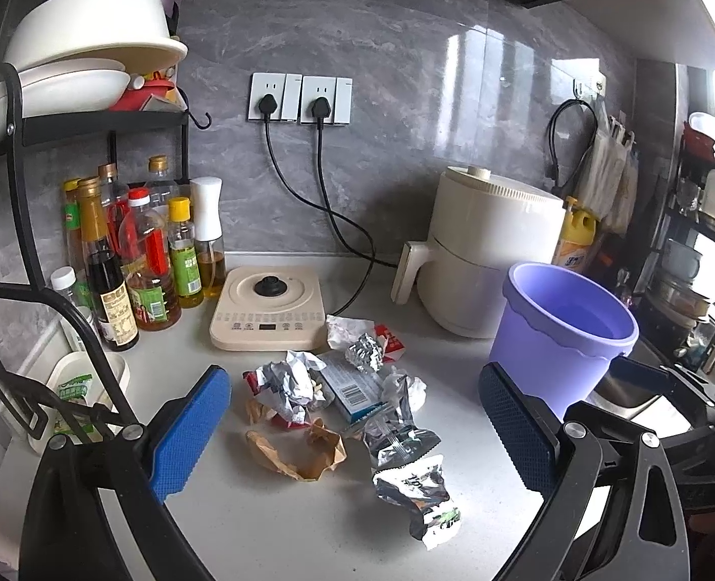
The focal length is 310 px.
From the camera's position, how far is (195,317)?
1.503 ft

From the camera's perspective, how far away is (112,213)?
35.9 cm

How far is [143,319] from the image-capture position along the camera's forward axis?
1.285 ft

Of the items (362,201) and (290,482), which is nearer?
(290,482)

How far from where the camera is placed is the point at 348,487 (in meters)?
0.259

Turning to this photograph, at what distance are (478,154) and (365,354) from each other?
470mm

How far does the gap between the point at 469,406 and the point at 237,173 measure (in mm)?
523

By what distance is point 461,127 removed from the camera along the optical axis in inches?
20.61

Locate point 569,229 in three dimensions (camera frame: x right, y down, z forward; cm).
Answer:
(50.9, -14.2, 60.8)

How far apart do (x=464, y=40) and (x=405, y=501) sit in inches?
28.14

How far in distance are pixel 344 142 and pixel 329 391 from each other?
1.348ft

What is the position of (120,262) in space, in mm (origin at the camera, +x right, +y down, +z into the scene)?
(-343, -38, 352)

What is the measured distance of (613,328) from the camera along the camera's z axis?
312 mm

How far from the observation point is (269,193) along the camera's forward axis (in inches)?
20.66

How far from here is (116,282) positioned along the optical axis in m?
0.323

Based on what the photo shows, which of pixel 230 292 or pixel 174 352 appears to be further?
pixel 230 292

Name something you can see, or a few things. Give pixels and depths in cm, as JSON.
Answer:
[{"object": "white countertop", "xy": [303, 527], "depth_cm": 21.6}, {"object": "cream air fryer", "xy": [493, 255], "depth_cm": 41.3}, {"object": "cream induction cooker", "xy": [269, 309], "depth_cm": 46.1}, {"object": "wall sockets", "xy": [301, 99], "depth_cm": 44.5}]

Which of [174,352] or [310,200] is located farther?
[310,200]
